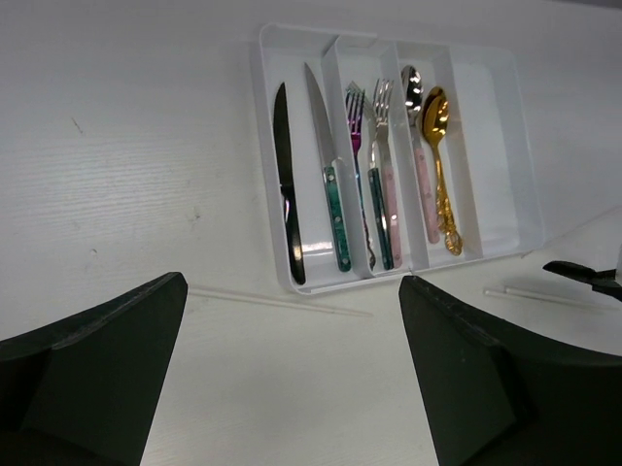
viewer distance to pixel column 190, row 45 ... 382 millimetres
lens-to-pixel column 417, row 359 distance ... 131 millimetres
depth reading for pixel column 252, row 251 ... 386 millimetres
depth reading for pixel column 351, row 175 ... 398 millimetres
pixel column 44, row 145 z distance from camera ... 332 millimetres
pixel column 606, row 160 z distance from camera ... 585 millimetres
pixel column 533, row 35 camera depth ... 553 millimetres
